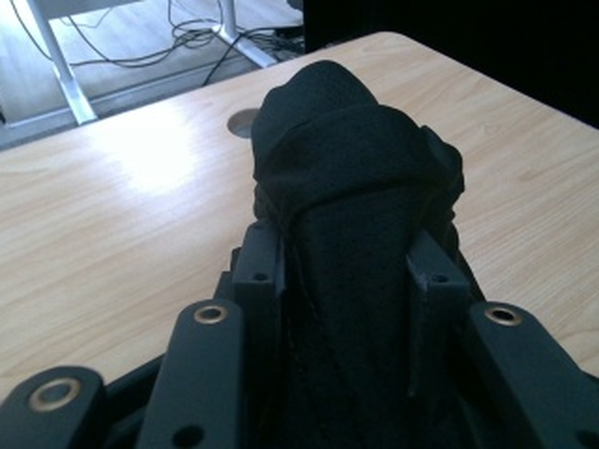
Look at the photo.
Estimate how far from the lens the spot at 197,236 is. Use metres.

0.279 m.

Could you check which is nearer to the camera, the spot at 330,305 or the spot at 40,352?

The spot at 330,305.

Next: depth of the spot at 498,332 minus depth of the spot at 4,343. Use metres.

-0.159 m.

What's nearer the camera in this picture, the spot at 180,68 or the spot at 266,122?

The spot at 266,122.

